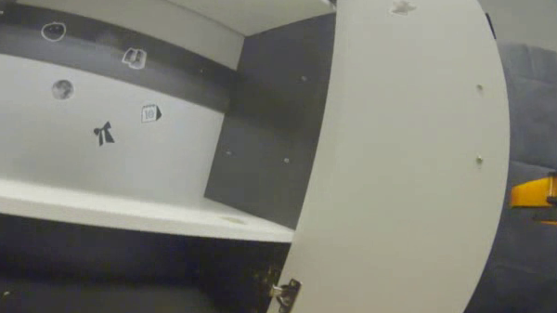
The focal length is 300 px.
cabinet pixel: (89, 204)
